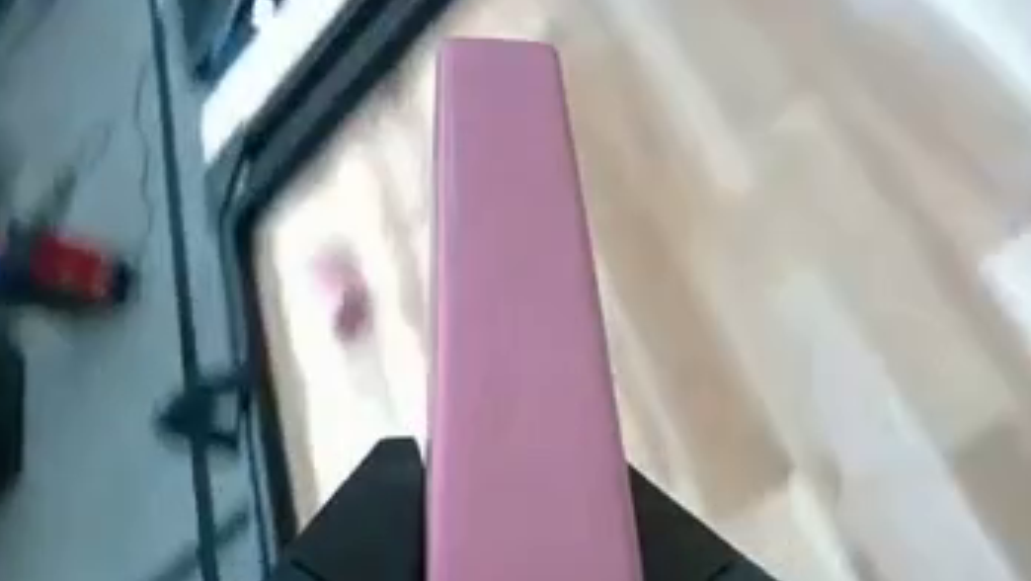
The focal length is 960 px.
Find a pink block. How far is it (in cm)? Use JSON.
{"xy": [534, 555], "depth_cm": 7.0}
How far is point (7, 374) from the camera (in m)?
3.653
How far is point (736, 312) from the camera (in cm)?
38.3
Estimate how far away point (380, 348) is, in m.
0.556
